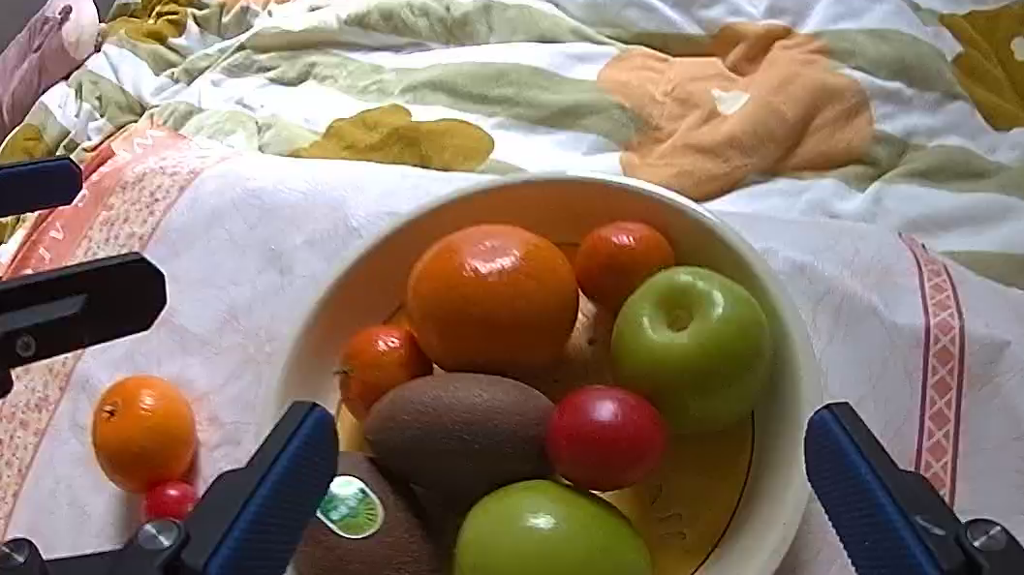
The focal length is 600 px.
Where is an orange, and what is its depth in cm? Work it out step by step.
Pixel: (493, 293)
Endpoints: (406, 295), (578, 302)
Apparent size = sqrt((578 - 406)^2 + (302 - 295)^2) = 172 px
Physical size ≈ 6.0 cm
Distance from the camera = focal length * physical size / apparent size = 600 * 6.0 / 172 = 20.9 cm
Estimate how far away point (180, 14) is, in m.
0.921
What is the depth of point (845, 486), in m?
0.091
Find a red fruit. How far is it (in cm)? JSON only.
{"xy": [605, 438], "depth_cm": 15.5}
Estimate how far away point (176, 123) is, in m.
0.815
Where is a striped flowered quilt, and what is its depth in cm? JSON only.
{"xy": [784, 40], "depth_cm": 58.4}
